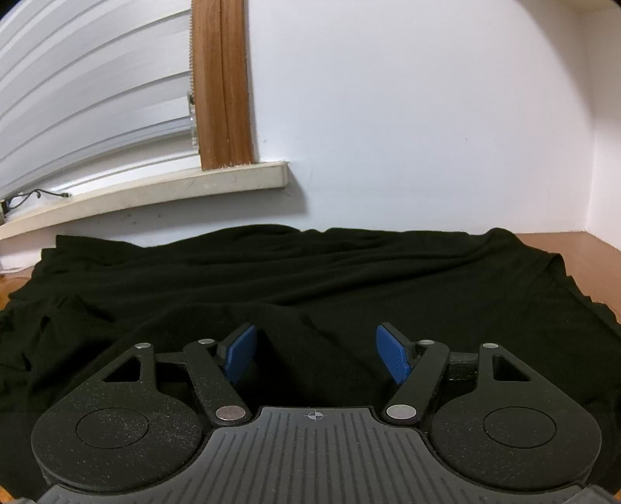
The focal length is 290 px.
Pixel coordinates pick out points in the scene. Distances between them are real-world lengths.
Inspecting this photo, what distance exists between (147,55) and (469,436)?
56.3 cm

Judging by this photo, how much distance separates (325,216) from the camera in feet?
1.245

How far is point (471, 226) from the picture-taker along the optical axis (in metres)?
0.391

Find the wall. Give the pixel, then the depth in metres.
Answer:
(408,116), 0.325 metres

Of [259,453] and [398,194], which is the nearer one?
[259,453]

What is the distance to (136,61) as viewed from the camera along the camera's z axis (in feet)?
1.070

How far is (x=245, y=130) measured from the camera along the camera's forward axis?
32.1 centimetres

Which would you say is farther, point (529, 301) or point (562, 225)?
point (562, 225)

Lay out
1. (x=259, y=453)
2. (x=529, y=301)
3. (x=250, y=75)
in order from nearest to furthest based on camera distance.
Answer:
1. (x=259, y=453)
2. (x=529, y=301)
3. (x=250, y=75)

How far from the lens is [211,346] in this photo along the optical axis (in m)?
0.094

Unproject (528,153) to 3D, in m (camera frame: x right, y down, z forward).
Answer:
(0.331, -0.175, 0.342)

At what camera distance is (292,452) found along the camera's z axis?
0.152 feet

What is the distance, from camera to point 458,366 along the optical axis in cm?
8.1

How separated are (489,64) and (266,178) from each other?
359 mm

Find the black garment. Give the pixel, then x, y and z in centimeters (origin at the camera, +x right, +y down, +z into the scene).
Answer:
[311,279], at (-0.5, 1.4, 27.0)

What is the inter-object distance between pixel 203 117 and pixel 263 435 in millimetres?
363

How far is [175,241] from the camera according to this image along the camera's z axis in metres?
0.390

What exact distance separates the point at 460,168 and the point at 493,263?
0.148 m

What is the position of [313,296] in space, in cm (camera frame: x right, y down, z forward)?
(-0.3, 2.7, 25.3)
